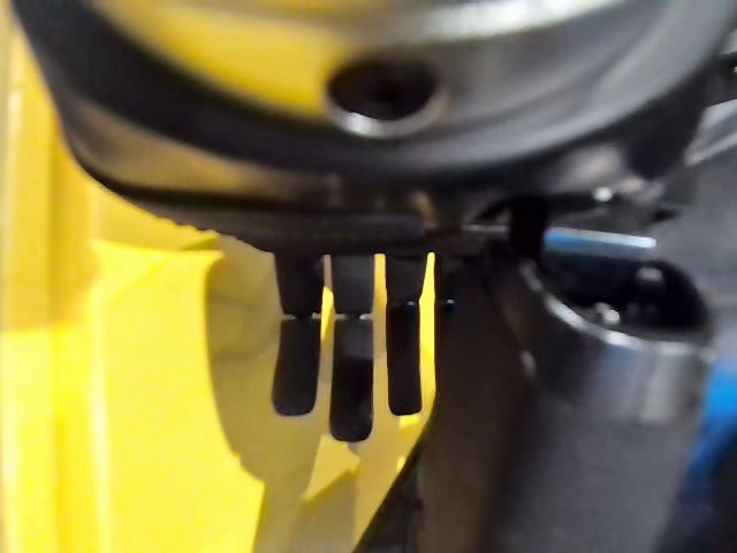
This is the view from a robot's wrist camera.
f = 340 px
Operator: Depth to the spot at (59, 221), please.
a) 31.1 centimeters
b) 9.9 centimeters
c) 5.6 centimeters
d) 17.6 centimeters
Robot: b)
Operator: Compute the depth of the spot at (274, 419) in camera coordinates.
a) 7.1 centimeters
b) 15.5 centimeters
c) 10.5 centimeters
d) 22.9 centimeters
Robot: b)
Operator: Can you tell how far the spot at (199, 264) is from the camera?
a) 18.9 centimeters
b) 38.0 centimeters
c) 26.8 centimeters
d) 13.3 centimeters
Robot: d)
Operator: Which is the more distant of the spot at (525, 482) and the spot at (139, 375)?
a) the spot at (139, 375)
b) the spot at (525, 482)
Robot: a)
